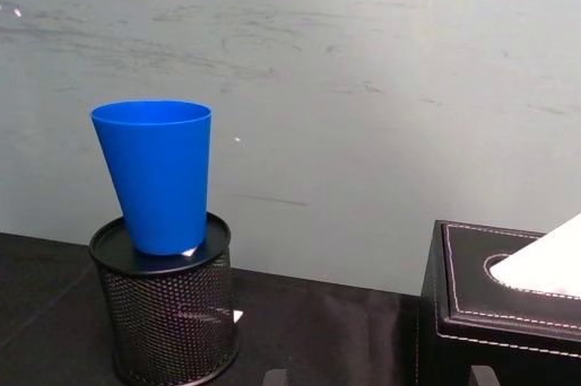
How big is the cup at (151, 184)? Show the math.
Real size ≈ 9.3 cm
Opposite edges: (151, 101), (151, 253)
Size in pixels = 253 − 101 = 152 px
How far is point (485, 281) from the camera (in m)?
0.277
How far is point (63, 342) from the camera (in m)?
0.328
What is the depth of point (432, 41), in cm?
55.1
